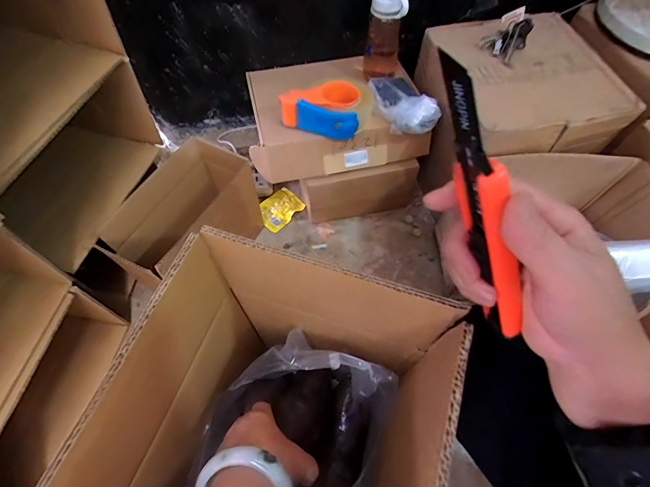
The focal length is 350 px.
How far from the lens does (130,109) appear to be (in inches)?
25.76

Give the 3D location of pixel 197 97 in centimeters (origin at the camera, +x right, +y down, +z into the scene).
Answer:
(-31.1, -35.5, 86.0)

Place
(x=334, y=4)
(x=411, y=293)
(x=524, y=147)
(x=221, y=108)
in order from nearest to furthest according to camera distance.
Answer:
(x=411, y=293) → (x=524, y=147) → (x=334, y=4) → (x=221, y=108)

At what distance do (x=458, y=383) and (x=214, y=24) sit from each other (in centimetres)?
80.6

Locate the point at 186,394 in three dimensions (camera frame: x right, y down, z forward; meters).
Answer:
(-0.122, 0.134, 0.312)

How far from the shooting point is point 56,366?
702 millimetres

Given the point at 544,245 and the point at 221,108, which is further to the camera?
the point at 221,108

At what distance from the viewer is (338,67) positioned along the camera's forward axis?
2.646 feet

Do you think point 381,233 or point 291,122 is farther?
point 381,233

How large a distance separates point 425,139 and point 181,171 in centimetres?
50.8

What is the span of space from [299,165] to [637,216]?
66.5cm

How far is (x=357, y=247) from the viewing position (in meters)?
0.831

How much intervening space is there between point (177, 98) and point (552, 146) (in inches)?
32.26

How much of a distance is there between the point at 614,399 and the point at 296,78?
752 mm

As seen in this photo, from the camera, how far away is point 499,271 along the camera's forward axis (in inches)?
7.96

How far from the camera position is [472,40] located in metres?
0.723

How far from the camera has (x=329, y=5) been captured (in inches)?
30.08

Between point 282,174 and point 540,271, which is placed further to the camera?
point 282,174

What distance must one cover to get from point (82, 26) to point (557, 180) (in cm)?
86.2

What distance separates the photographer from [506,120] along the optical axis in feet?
1.998

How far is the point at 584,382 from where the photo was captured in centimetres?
21.0

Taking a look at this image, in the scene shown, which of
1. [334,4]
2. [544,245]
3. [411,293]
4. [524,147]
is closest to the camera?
[544,245]

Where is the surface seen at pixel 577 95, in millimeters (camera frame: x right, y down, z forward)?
(460, -271, 644)
